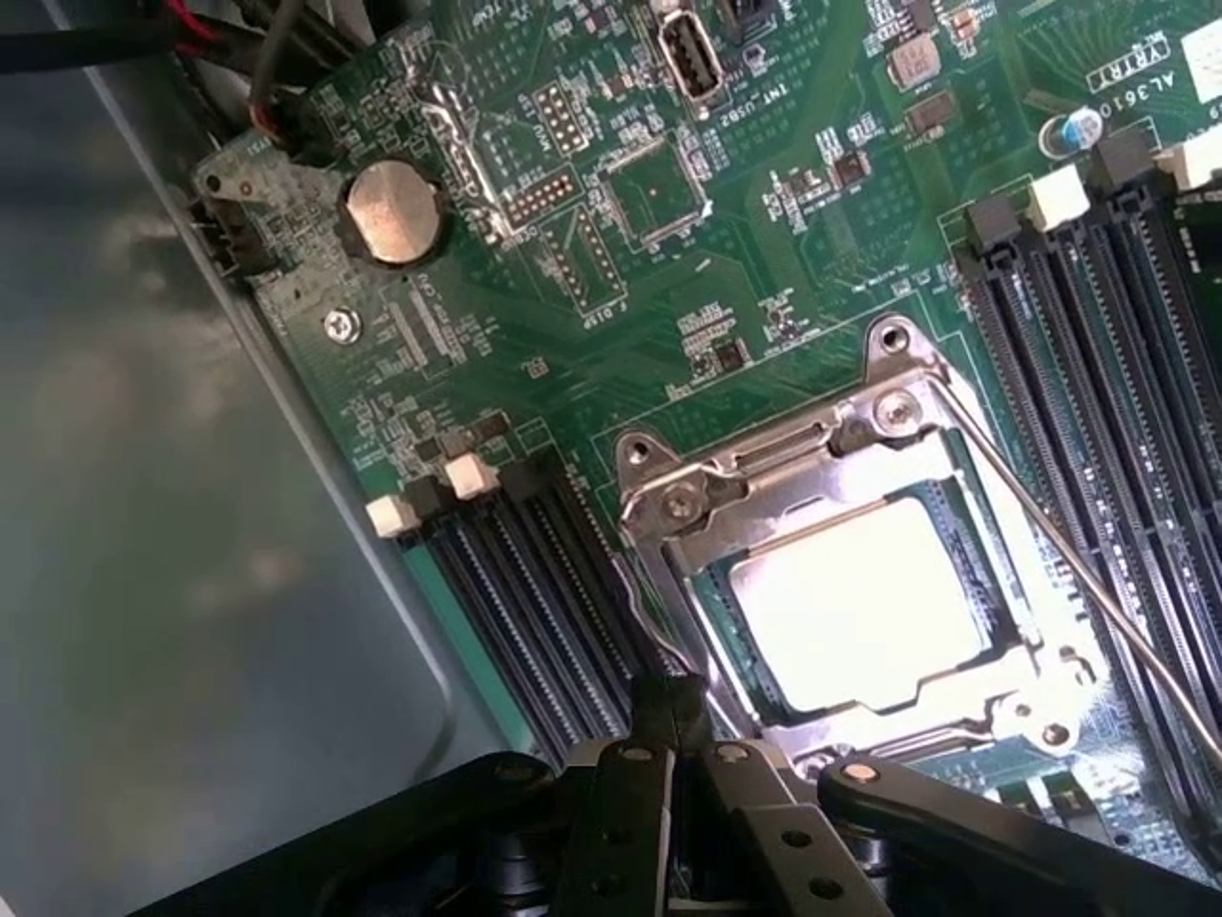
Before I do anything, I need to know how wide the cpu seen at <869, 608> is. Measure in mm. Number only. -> 43
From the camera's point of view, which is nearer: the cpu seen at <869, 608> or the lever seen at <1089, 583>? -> lever
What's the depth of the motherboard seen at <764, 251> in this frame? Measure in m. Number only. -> 0.146
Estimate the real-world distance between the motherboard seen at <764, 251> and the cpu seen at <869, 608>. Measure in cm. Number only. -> 7.5
